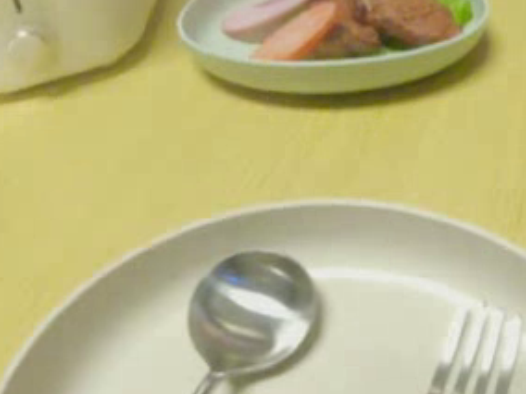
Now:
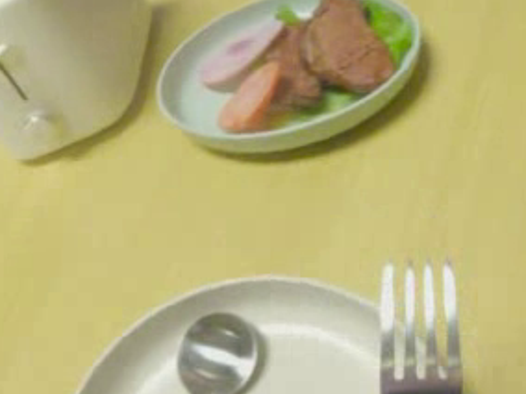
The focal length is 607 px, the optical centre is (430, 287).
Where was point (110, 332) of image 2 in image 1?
[88, 269]
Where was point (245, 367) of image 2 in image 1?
[295, 326]
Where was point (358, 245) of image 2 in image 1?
[430, 195]
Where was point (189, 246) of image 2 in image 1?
[202, 187]
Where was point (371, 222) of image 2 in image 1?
[443, 174]
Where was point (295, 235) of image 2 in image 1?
[346, 182]
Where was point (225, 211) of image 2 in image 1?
[250, 153]
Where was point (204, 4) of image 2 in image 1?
out of view
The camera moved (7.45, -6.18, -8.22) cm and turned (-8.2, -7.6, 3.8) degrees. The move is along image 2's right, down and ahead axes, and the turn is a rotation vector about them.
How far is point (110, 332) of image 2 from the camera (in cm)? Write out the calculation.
Match in image 1: (88, 269)
Lens distortion: too large to triangulate
Estimated depth ≈ 34.0 cm
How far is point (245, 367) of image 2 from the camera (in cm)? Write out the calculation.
Match in image 1: (295, 326)
Lens distortion: too large to triangulate
Estimated depth ≈ 30.1 cm
